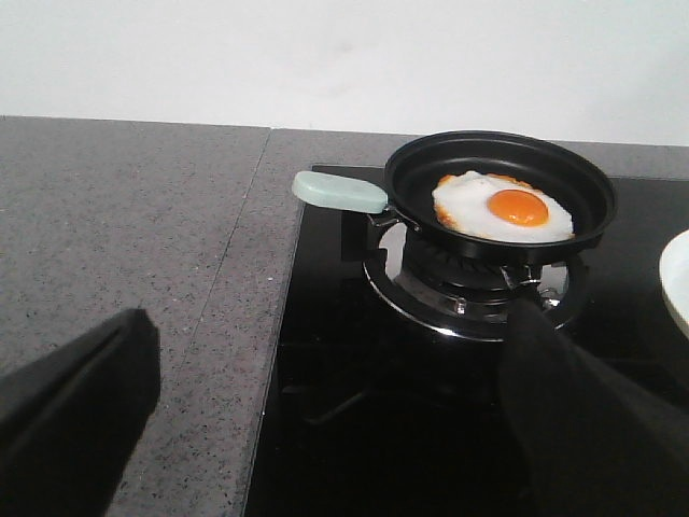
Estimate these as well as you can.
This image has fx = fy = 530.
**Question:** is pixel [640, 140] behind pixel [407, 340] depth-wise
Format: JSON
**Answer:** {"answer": true}

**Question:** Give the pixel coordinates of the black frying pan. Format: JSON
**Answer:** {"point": [420, 178]}

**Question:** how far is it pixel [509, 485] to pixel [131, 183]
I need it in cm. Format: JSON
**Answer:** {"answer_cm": 44.6}

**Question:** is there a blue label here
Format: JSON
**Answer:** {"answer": false}

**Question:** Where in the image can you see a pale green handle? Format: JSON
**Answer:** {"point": [340, 191]}

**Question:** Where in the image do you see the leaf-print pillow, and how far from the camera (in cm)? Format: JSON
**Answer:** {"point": null, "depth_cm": null}

